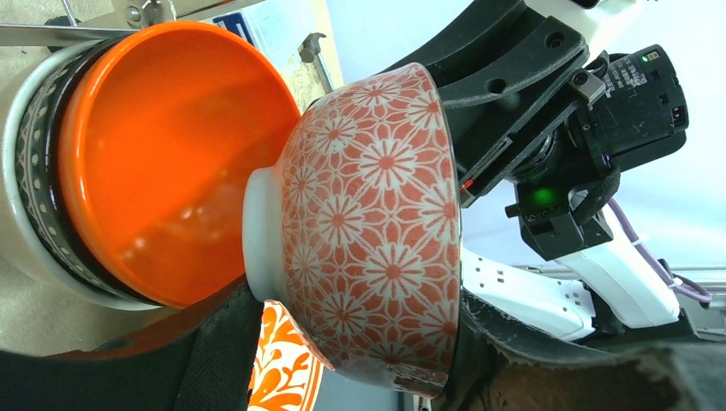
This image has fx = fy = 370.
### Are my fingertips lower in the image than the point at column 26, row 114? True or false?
true

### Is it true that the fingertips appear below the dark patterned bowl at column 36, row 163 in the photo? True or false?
true

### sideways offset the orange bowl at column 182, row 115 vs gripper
left: 77 millimetres

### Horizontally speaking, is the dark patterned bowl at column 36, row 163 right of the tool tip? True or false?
false

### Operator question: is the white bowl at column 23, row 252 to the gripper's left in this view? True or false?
true

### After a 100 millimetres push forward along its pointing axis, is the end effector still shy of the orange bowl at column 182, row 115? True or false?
false

